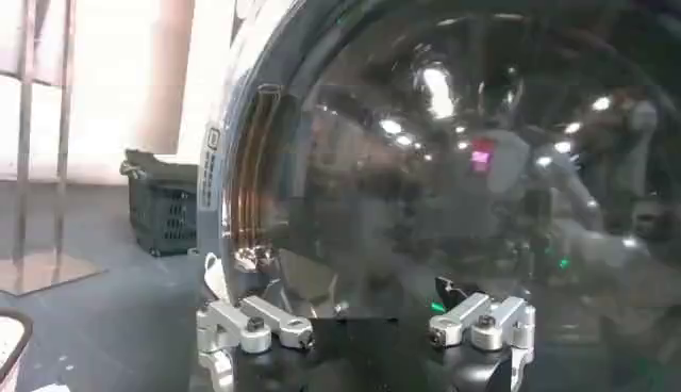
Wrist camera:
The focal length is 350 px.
What distance is point 592,129 from the camera at?
[1] 25.4 inches
[2] 50.3 inches
[3] 12.8 inches
3
From where this photo was taken, how far away is point 44,305?
[1] 4.3 inches
[2] 9.2 inches
[3] 19.7 inches
[4] 42.1 inches
4
Compute the depth of point 644,162 in camera coordinates.
[1] 34.9 inches
[2] 20.8 inches
[3] 58.5 inches
[4] 12.4 inches
4
Is point 415,185 nearer the camera than point 553,248, or is it the reverse?
[1] point 415,185
[2] point 553,248
2
How far into the scene is point 585,190, counting from the camera?
[1] 44.6 inches
[2] 24.0 inches
[3] 13.0 inches
3
How far does point 227,248 lie from the point of view of this shot?
[1] 30.5 inches
[2] 14.9 inches
[3] 62.7 inches
2
